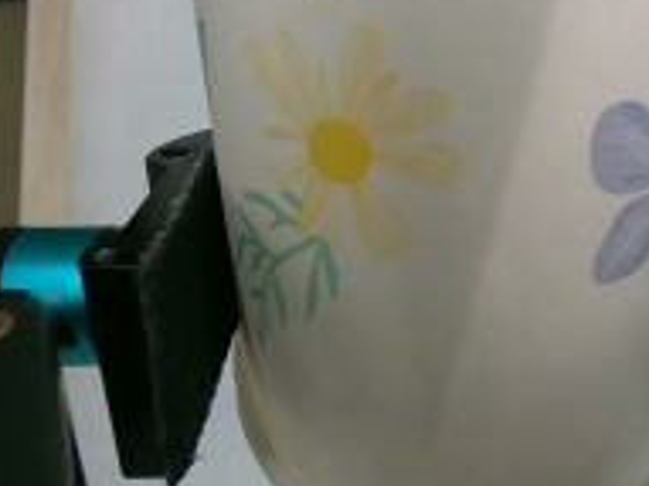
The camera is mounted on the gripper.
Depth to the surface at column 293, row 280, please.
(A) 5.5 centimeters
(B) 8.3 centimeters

B

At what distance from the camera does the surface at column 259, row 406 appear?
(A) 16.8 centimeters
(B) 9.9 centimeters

B

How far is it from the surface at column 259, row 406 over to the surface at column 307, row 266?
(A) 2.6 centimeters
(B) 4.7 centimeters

A

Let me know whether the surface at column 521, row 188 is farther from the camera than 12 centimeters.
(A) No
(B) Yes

A

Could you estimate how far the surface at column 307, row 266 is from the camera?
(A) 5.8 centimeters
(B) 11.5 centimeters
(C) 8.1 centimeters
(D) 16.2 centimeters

C

